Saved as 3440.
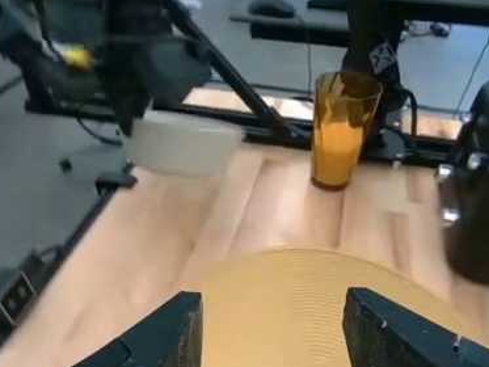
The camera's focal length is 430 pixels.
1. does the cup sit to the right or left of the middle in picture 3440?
right
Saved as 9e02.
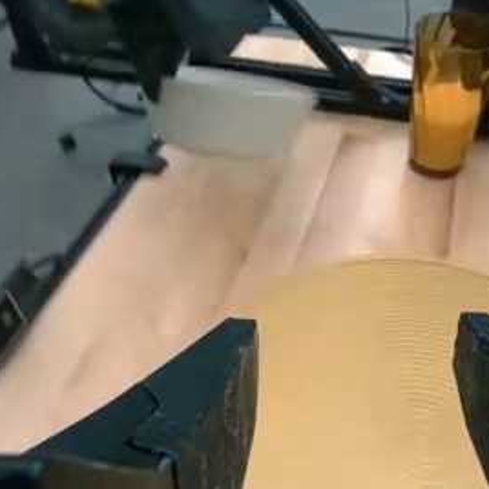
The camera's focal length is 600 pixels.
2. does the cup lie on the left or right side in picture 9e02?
right
